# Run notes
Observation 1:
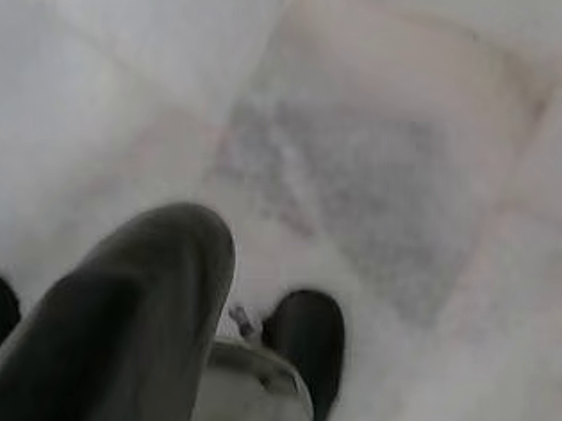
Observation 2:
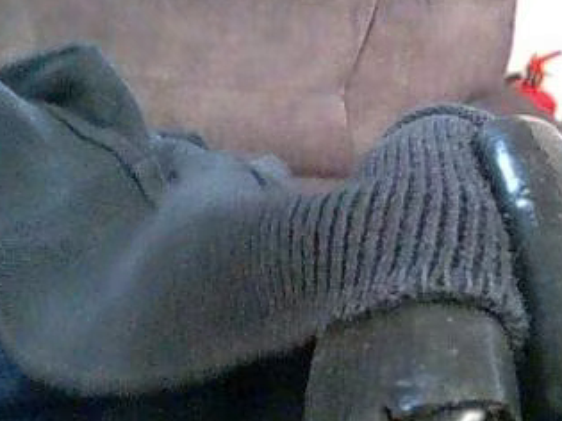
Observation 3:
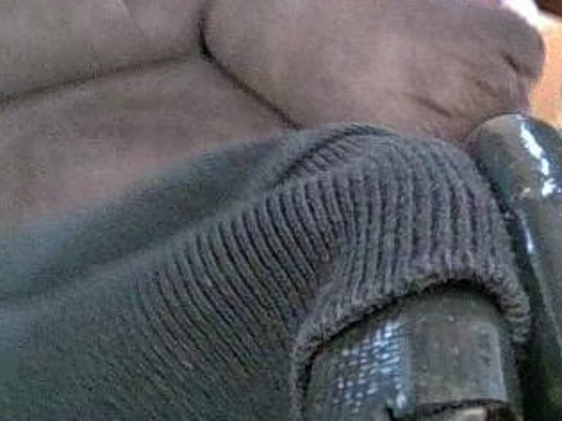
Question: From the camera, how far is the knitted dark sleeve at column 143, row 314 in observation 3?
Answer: 3.6 inches

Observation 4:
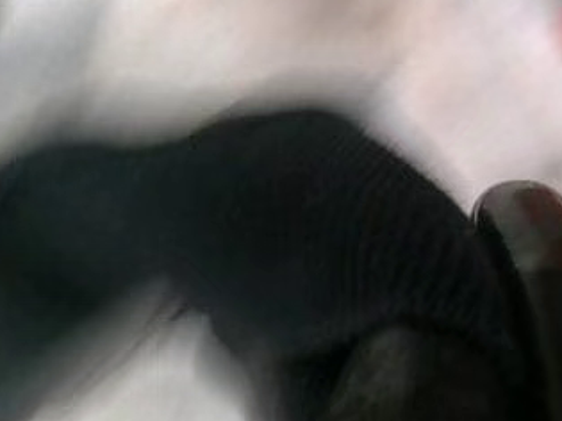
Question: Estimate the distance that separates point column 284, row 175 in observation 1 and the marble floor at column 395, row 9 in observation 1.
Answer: 7.0 inches

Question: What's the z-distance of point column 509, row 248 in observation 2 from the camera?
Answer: 2.6 inches

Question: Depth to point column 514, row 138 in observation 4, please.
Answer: 27.3 inches

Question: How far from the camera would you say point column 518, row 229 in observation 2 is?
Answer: 2.6 inches

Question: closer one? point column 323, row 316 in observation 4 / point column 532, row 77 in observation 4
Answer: Point column 323, row 316 in observation 4

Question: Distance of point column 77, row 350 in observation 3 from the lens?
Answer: 3.8 inches

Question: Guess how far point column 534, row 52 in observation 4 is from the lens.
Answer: 27.3 inches

